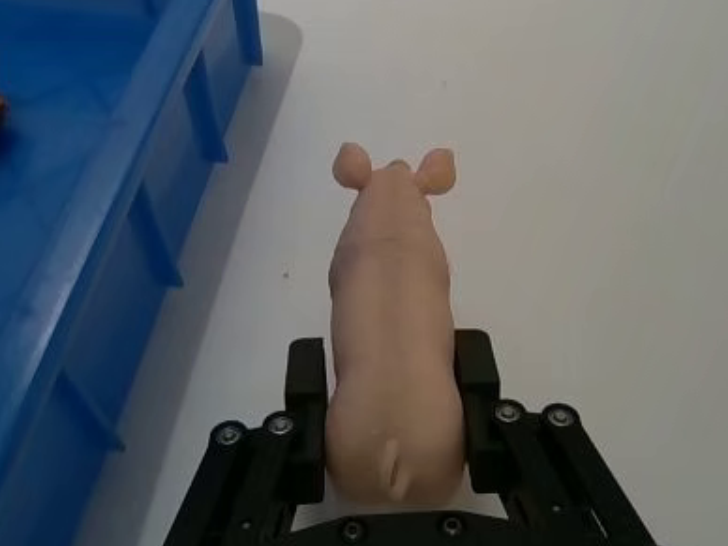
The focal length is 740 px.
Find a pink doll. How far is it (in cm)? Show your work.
Position in the image: (387, 286)
Endpoints: (331, 325), (453, 325)
Size in pixels = 453 - 331 = 122 px
True size ≈ 2.7 cm
Depth = focal length · true size / size in pixels = 740 · 2.7 / 122 = 16.4 cm
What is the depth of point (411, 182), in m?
0.182
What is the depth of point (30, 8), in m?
0.284
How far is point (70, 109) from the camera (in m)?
0.254
